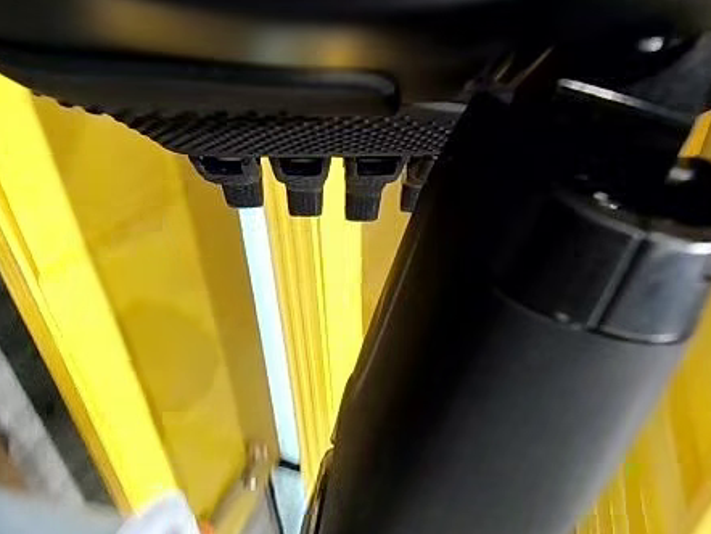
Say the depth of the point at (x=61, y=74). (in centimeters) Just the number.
5.9
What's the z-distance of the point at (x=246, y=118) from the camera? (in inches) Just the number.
3.3
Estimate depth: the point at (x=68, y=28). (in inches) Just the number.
2.1
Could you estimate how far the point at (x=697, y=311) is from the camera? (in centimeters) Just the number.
6.5
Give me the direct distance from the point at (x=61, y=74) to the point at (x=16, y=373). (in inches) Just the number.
37.9
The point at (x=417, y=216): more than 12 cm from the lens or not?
No
